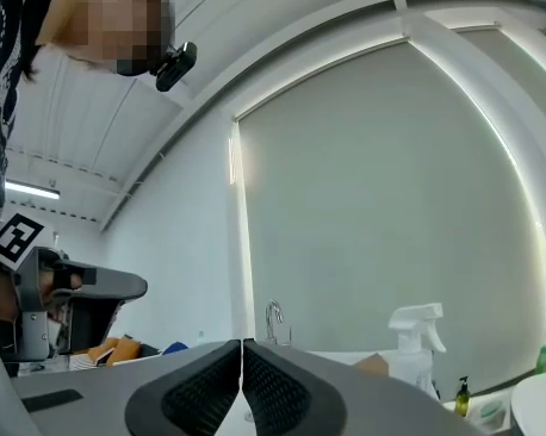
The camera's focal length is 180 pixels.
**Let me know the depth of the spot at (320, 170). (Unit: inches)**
Around 40.4 in

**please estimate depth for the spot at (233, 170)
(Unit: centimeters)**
Around 124.5 cm

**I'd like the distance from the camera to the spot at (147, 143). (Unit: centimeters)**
Around 186.5 cm

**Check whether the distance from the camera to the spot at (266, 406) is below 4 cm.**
Nope

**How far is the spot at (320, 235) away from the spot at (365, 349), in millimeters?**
Around 578 mm

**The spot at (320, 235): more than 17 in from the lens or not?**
Yep

